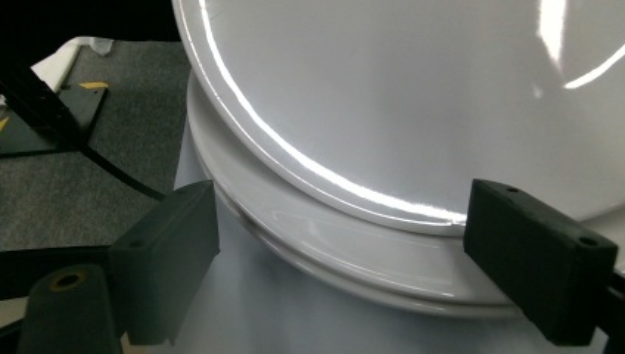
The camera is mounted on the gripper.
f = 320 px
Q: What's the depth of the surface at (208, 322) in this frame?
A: About 10.4 cm from the camera.
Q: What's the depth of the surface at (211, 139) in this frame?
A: About 13.3 cm from the camera.
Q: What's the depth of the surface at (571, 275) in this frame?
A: About 6.2 cm from the camera.
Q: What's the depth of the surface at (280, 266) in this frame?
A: About 9.7 cm from the camera.
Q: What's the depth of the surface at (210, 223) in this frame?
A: About 9.4 cm from the camera.
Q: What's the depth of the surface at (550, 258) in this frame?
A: About 6.7 cm from the camera.
